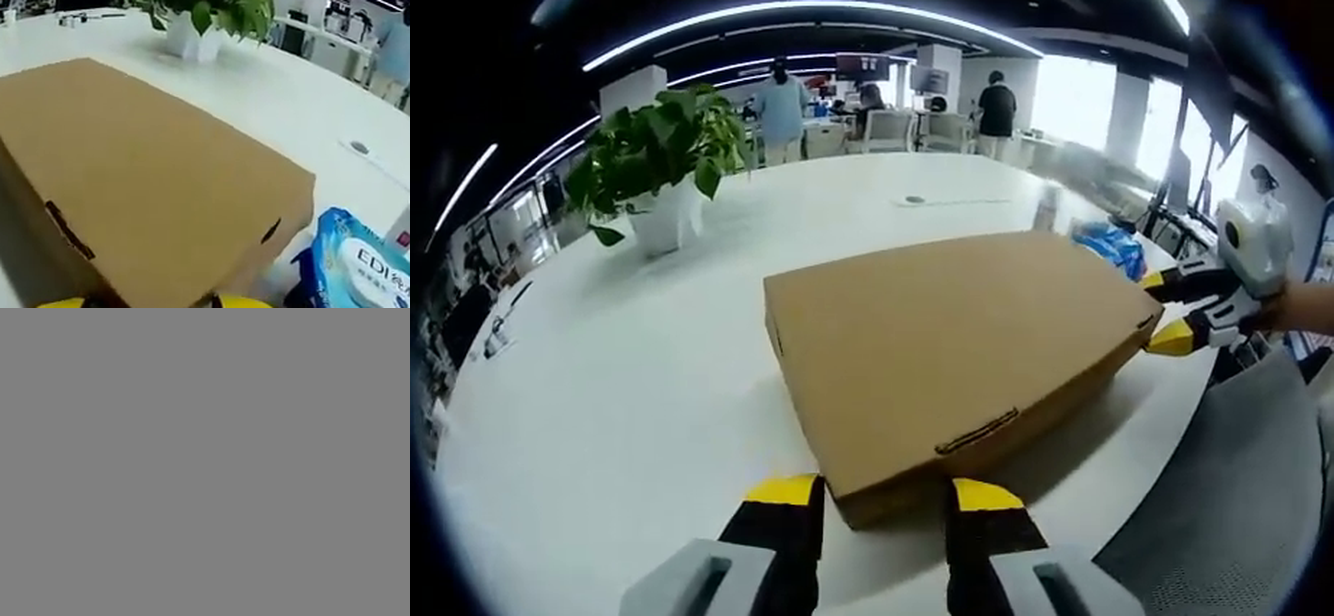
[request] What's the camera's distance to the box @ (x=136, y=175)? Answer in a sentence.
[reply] I'd estimate 14.5 centimeters.
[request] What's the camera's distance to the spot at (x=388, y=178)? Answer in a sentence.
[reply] I'd estimate 40.3 centimeters.
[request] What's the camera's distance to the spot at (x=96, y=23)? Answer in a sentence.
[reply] I'd estimate 104.5 centimeters.
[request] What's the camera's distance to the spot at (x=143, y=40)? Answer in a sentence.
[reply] I'd estimate 81.6 centimeters.
